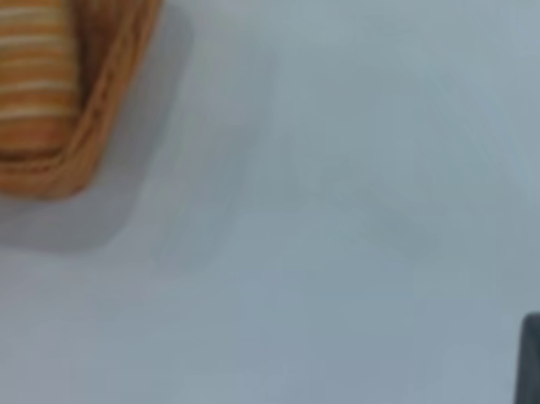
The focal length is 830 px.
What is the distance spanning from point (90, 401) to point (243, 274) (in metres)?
0.11

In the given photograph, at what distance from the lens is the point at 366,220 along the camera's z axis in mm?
534

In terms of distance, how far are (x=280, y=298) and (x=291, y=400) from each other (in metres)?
0.06

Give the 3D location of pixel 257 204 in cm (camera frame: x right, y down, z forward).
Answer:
(-0.8, 0.1, 53.5)

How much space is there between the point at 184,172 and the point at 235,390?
0.14 meters

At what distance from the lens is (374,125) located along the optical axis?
56.4cm

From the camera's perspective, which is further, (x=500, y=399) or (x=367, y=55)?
(x=367, y=55)

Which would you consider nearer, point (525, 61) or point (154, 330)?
point (154, 330)

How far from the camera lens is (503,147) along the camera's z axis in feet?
1.84

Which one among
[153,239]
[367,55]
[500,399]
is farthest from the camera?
[367,55]

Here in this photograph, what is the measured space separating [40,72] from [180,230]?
12.6 centimetres

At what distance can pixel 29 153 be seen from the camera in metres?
0.49

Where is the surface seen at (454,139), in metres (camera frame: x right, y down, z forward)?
(0.125, -0.043, 0.562)

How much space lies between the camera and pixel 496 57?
593 millimetres

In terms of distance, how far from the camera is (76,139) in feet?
1.46

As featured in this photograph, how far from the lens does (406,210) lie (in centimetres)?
53.8

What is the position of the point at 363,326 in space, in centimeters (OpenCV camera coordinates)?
(5.6, 7.5, 50.4)

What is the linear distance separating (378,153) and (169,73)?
6.02 inches

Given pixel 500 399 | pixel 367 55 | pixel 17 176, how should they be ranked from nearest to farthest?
pixel 17 176 → pixel 500 399 → pixel 367 55

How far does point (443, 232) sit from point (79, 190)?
0.755 feet

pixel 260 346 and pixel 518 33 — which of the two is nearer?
pixel 260 346

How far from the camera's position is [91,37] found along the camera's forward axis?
1.865 feet

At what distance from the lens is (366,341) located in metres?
0.50
